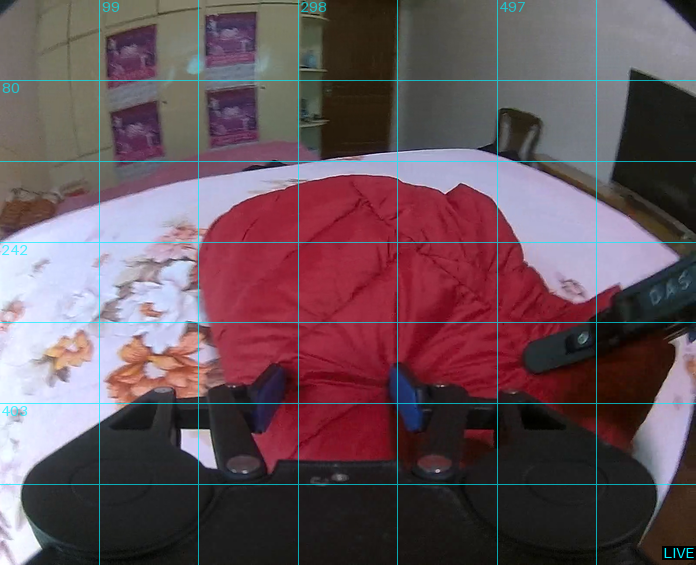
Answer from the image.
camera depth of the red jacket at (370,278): 171 mm
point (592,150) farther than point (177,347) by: 1174 mm
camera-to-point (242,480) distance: 56 mm
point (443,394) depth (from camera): 98 mm
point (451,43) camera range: 2078 mm
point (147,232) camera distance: 422 mm
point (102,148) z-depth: 1670 mm
